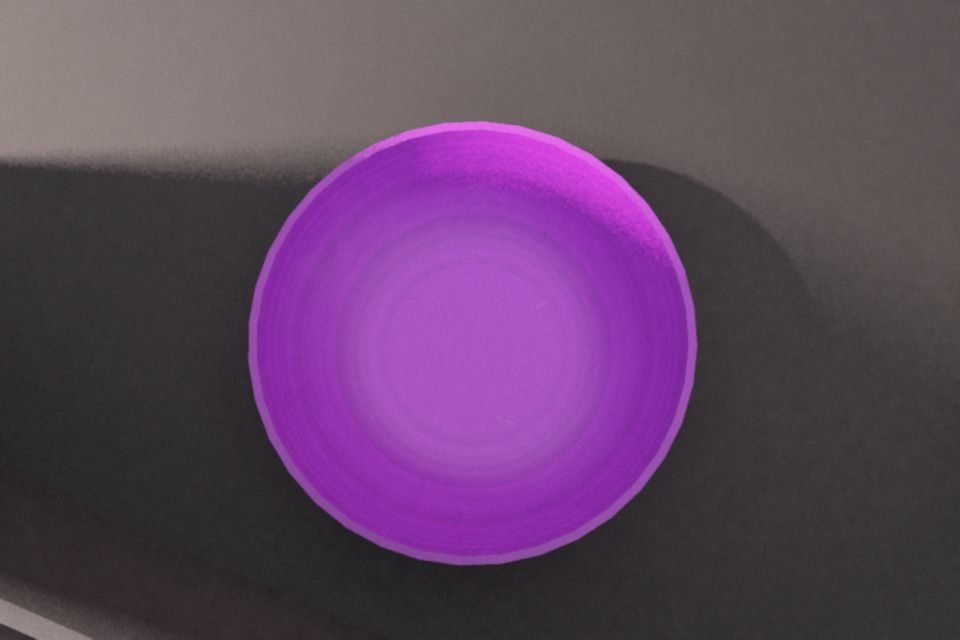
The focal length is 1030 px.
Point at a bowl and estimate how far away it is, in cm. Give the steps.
Position in the image: (472, 343)
Edge pixels: (249, 343), (696, 343)
Span in the image = 696 − 249 = 447 px
True span ≈ 16.1 cm
Depth = focal length × true span ÷ span in the image = 1030 × 16.1 ÷ 447 = 37.1 cm
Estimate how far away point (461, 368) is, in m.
0.408
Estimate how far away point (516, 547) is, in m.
0.363
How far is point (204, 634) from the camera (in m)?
0.279
